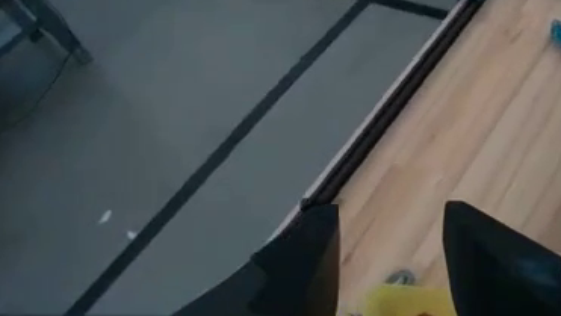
measured distance point (x=215, y=38) to point (x=232, y=102) (metres): 0.53
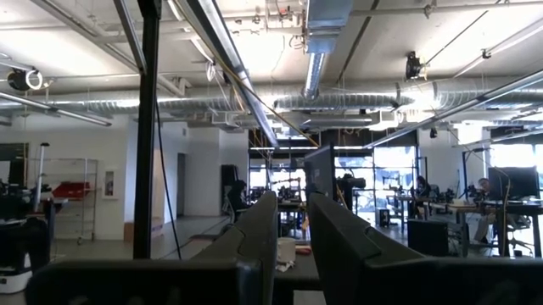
measured distance point (x=281, y=30) to point (x=173, y=163) (metres): 4.14
